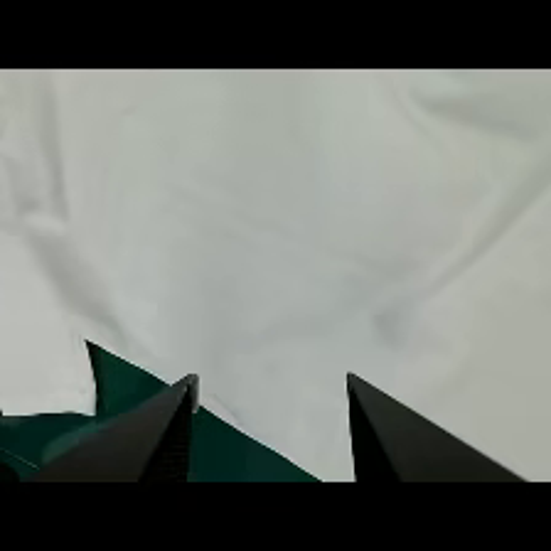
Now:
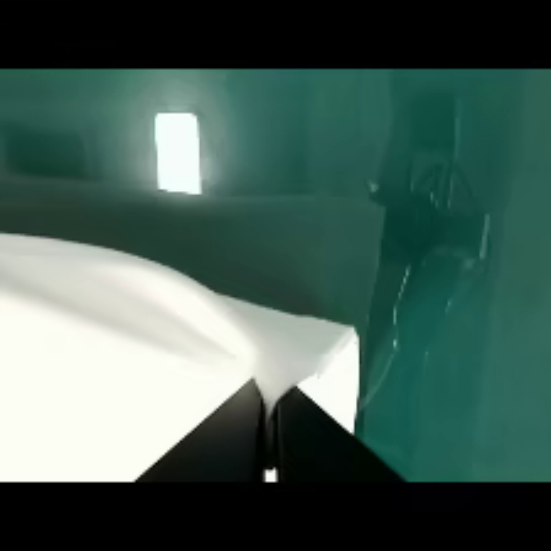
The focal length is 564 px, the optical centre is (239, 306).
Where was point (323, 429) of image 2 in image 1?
on the gripper
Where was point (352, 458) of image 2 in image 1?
on the gripper
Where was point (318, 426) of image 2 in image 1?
on the gripper
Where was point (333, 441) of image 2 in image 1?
on the gripper
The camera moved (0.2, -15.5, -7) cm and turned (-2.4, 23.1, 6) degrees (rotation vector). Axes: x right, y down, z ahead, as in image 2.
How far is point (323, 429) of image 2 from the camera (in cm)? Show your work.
In image 1: it moves with the camera, so can't triangulate
Estimated depth ≈ 12.5 cm
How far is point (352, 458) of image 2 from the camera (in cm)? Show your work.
In image 1: it moves with the camera, so can't triangulate
Estimated depth ≈ 11.1 cm
